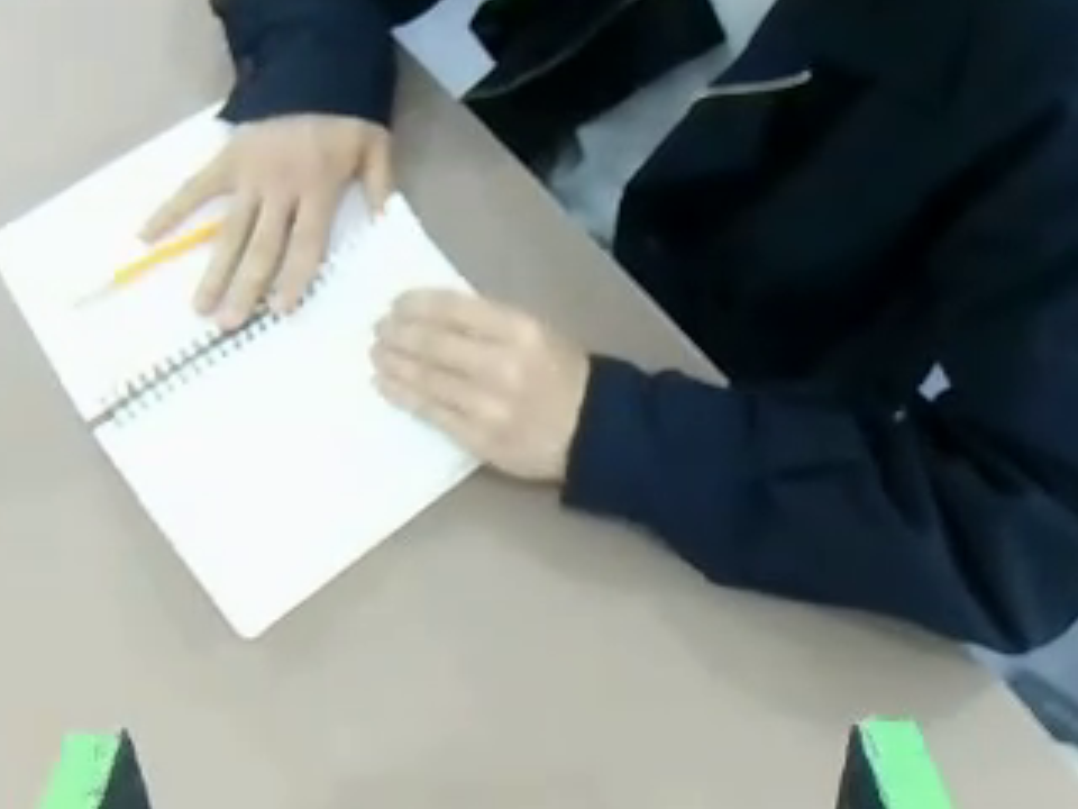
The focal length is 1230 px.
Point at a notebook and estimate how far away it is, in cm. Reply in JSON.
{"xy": [257, 446], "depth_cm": 61.4}
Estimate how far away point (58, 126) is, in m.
0.671
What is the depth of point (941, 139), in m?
0.539
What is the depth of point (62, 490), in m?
0.595
